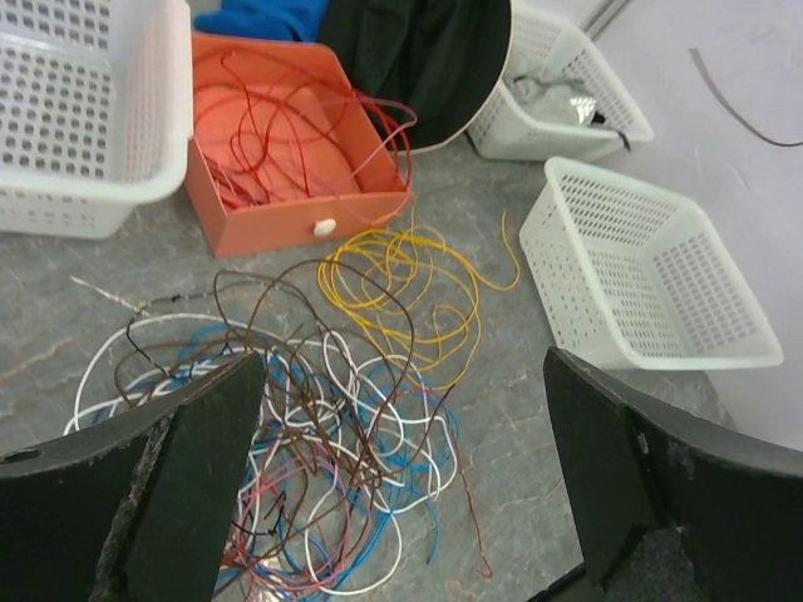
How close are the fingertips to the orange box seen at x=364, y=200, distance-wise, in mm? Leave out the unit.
308
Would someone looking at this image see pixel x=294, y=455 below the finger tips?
yes
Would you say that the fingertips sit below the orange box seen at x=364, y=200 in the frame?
yes
